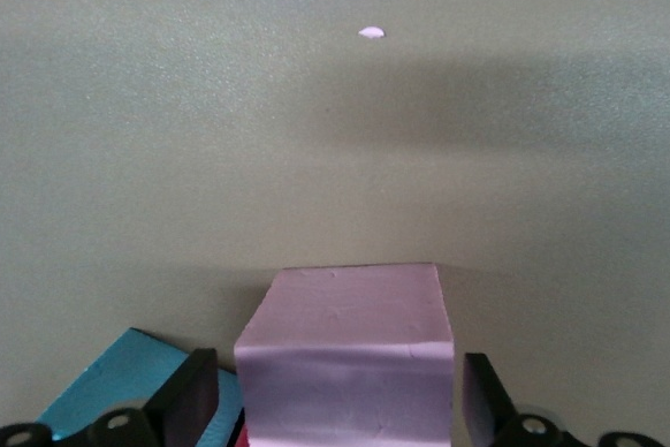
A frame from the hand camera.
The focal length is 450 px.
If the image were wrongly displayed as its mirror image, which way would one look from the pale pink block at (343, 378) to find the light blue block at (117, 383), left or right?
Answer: right
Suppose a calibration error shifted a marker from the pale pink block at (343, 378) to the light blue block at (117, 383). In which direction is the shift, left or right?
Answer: left
